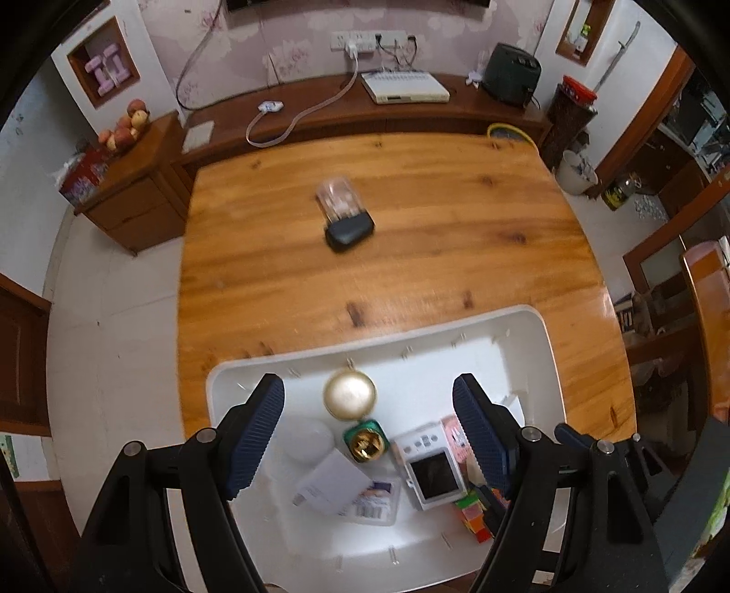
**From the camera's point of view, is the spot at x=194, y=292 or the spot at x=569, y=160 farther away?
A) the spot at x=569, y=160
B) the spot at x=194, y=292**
A

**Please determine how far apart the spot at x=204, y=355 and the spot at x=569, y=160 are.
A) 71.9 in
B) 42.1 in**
A

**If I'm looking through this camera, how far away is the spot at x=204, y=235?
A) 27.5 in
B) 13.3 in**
B

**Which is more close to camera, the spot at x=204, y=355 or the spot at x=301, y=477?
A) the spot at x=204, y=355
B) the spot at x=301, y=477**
B

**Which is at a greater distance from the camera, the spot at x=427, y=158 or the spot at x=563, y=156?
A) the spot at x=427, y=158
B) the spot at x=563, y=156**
B

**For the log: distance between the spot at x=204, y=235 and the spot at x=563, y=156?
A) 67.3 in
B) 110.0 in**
A

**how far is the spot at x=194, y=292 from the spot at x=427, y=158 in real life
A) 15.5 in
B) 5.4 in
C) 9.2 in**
A

